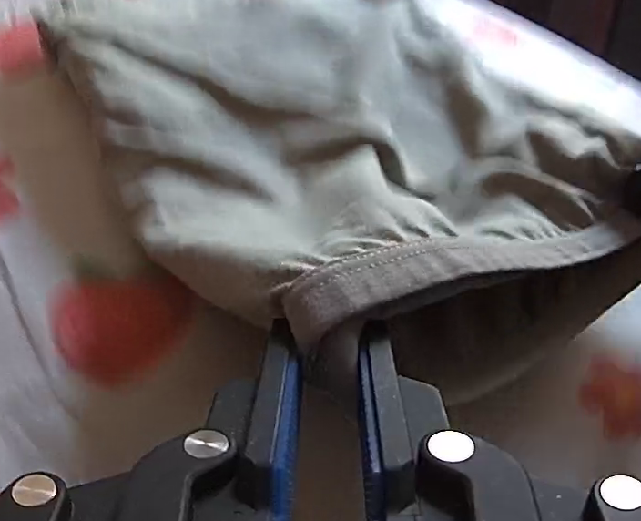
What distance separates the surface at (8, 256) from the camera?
Approx. 19.8 centimetres.
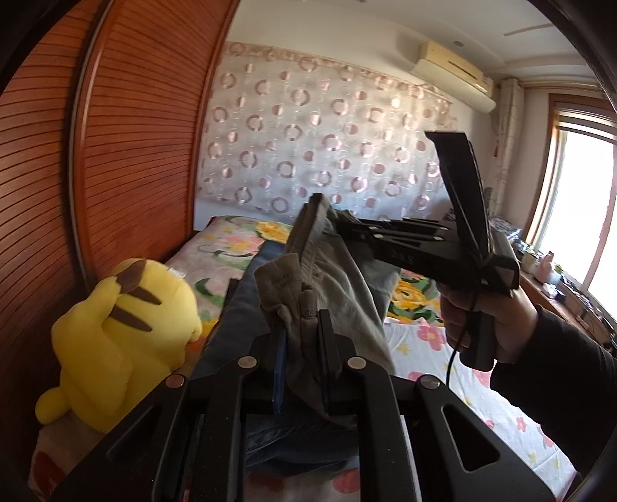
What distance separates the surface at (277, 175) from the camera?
Approx. 185.5 centimetres.
